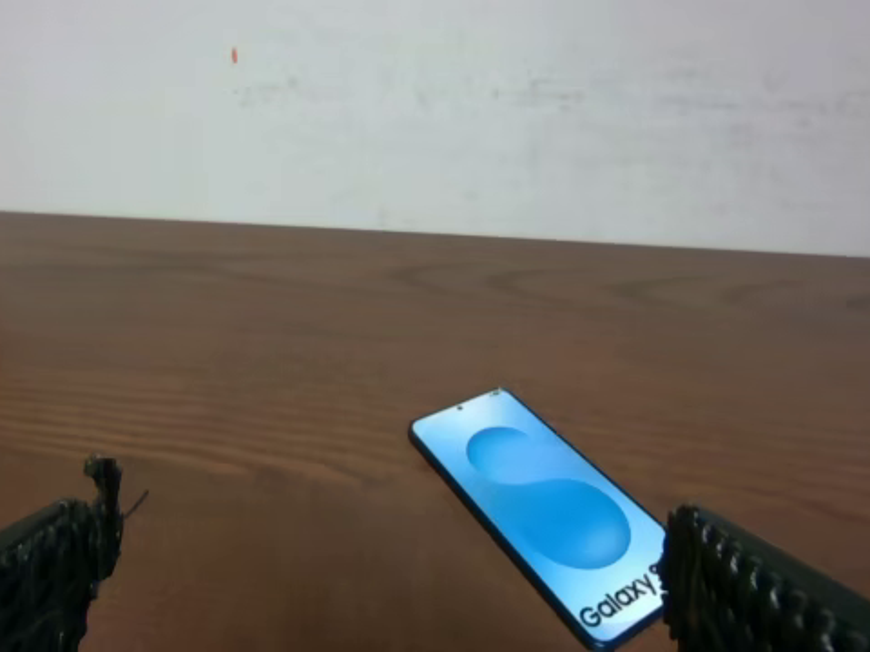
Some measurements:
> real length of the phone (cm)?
approximately 15.3 centimetres
